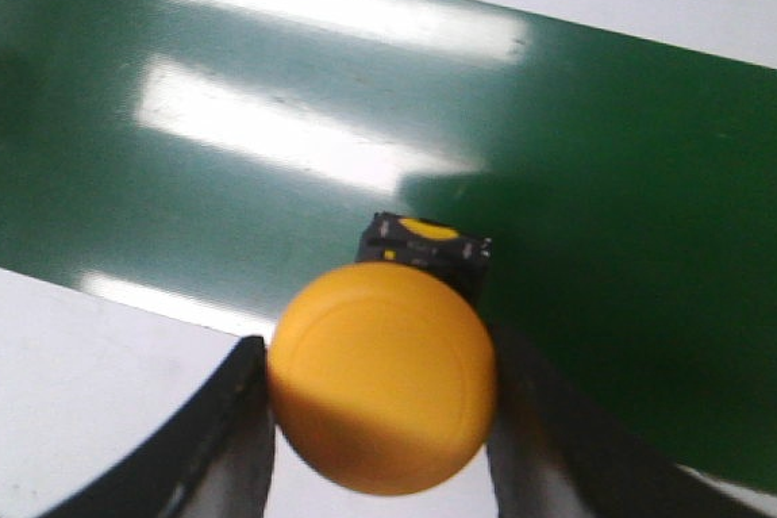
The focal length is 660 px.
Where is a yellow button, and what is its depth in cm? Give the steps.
Location: (381, 356)
Edges: (381, 263), (381, 494)
Apparent span = 494 - 263 = 231 px
Actual span ≈ 3.6 cm
Depth = focal length · actual span / apparent span = 660 · 3.6 / 231 = 10.3 cm
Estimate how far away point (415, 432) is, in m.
0.102
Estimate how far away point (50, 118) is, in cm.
26.7
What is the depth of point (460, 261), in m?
0.125
